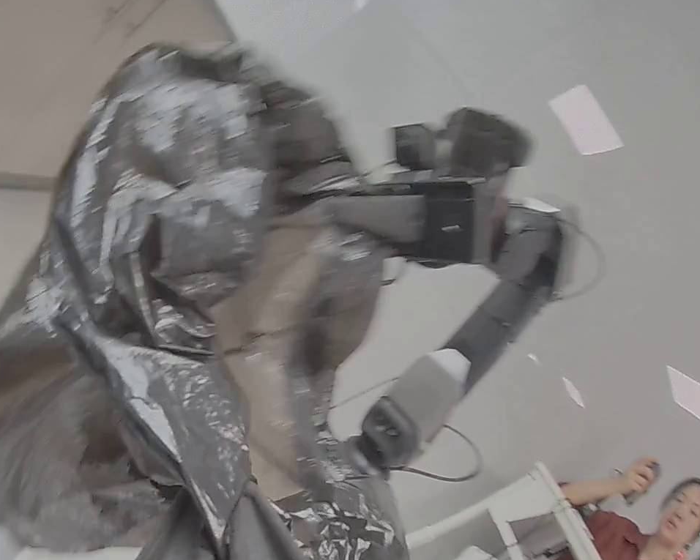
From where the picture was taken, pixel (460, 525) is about 108cm away.
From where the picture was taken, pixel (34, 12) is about 40cm away.
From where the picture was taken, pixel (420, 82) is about 105cm away.
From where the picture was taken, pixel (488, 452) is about 125cm away.
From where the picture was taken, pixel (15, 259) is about 68cm away.
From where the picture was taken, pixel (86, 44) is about 56cm away.
